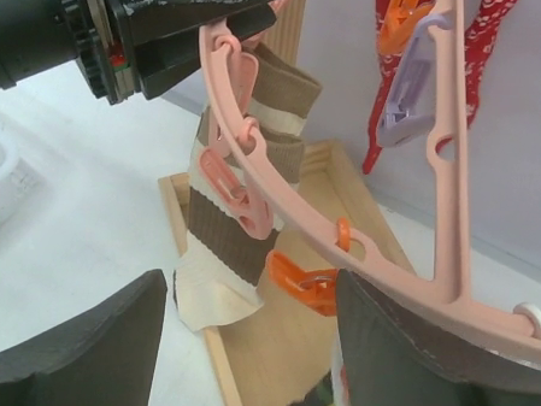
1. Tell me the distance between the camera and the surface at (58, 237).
56.8 centimetres
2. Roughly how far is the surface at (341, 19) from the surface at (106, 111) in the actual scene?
37.7 centimetres
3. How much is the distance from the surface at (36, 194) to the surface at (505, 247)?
60.9 centimetres
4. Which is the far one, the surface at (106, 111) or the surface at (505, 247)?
the surface at (106, 111)
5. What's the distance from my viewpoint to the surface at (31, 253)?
55.2 centimetres
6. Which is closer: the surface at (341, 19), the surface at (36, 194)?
the surface at (341, 19)
